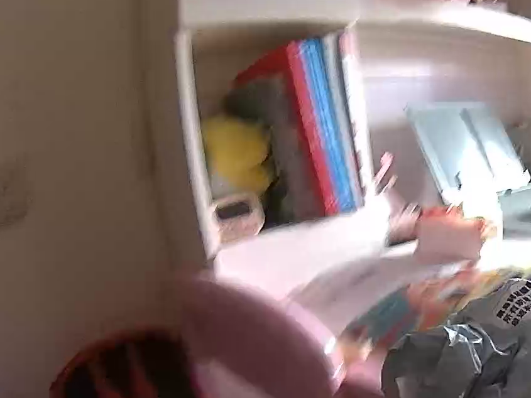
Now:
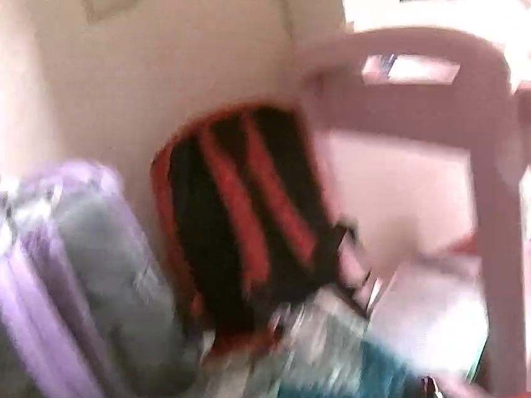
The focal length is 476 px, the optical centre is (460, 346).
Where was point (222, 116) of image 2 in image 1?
[109, 345]
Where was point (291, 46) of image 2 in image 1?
[171, 264]
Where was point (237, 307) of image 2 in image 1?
out of view
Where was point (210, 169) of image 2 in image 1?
out of view
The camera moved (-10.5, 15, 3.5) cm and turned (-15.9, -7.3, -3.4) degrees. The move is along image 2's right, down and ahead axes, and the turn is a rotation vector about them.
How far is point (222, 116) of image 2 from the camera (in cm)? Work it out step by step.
Same point in image 1: (109, 345)
Lens distortion: too large to triangulate
Estimated depth ~ 60.3 cm
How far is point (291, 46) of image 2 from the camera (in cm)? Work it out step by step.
Same point in image 1: (171, 264)
Lens distortion: too large to triangulate
Estimated depth ~ 65.0 cm
